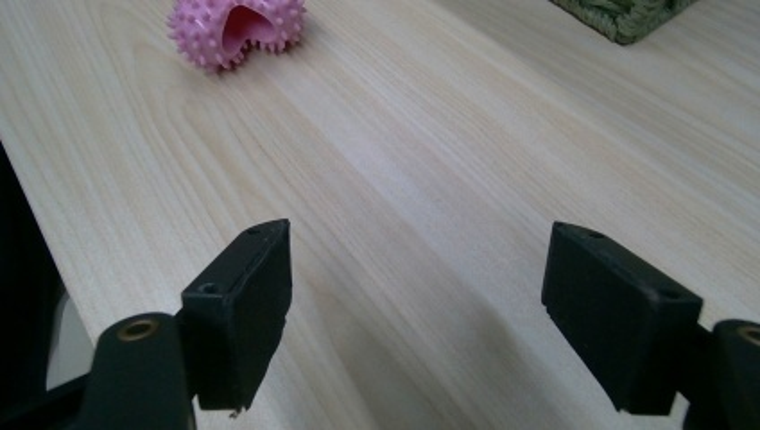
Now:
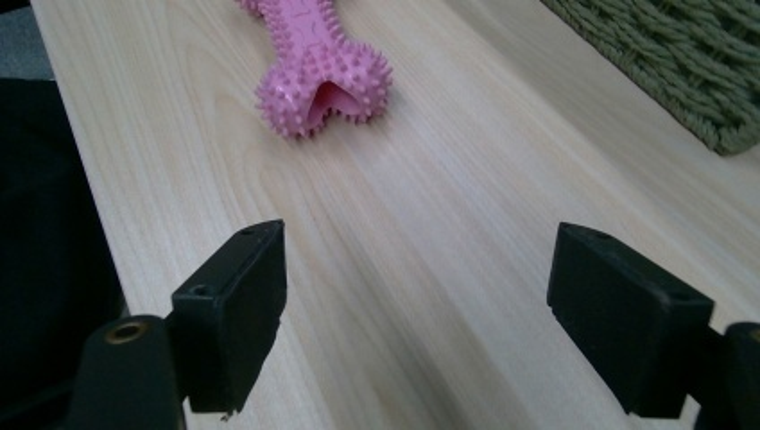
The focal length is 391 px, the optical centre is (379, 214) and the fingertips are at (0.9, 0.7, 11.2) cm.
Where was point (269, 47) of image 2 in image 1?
out of view
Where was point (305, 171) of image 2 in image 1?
[228, 100]
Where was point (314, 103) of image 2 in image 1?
[228, 28]
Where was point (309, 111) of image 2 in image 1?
[223, 36]
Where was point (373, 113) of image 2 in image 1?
[290, 38]
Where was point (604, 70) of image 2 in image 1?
out of view
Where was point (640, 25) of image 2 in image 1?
out of view
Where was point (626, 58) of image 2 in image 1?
out of view
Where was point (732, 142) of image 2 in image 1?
[627, 27]
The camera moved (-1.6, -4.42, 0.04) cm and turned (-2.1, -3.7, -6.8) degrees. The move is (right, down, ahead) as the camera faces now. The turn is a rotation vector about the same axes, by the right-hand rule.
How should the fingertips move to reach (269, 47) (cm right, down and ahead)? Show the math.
In image 1: out of view, so can't triangulate
Depth ≈ 20.6 cm
Right of the camera = (x - centre x) × depth / focal length = (269 - 379) × 20.6 / 391 = -5.8 cm
Down from the camera = (y - centre y) × depth / focal length = (47 - 214) × 20.6 / 391 = -8.8 cm
From the fingertips = (right, down, depth) - fingertips = (-5.8, -8.8, 20.6) - (0.9, 0.7, 11.2) = (-6.7, -9.5, 9.4) cm
Between the fingers? no
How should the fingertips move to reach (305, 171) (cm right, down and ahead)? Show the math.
In image 1: (228, 100)
Lens distortion: small
Corrected for the turn = (228, 100) rotated by (2.1, 3.7, 6.8) degrees = (270, 71)
Shift in y = 71 - 171 = -100 px
Pixels from centre = 71 - 214 = -143 px
Depth = (focal length × move down - pixels from centre × move ahead) / shift = (391 × (-4.42) - (-143) × 0.04) / (-100) = (-1728.22 - (-5.72)) / (-100) = -1722.5 / (-100) = 17.2 cm
Right of the camera = (x - centre x) × depth / focal length = (305 - 379) × 17.2 / 391 = -3.3 cm
Down from the camera = (y - centre y) × depth / focal length = (171 - 214) × 17.2 / 391 = -1.9 cm
From the fingertips = (right, down, depth) - fingertips = (-3.3, -1.9, 17.2) - (0.9, 0.7, 11.2) = (-4.2, -2.6, 6.0) cm
Between the fingers? no
